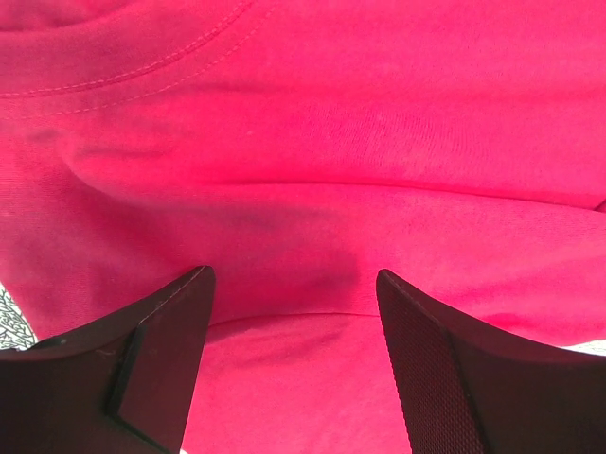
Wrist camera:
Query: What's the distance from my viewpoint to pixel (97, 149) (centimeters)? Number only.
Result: 12.4
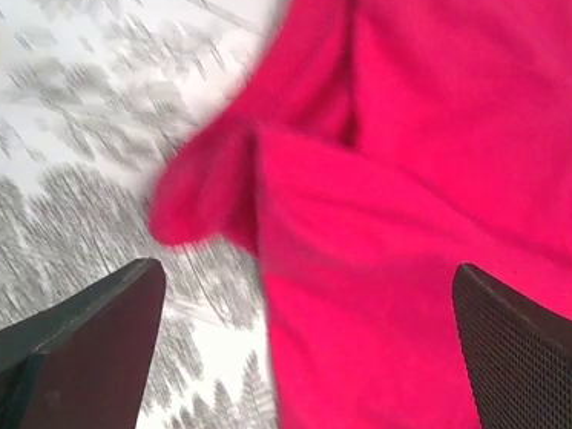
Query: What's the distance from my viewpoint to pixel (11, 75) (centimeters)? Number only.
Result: 22.3
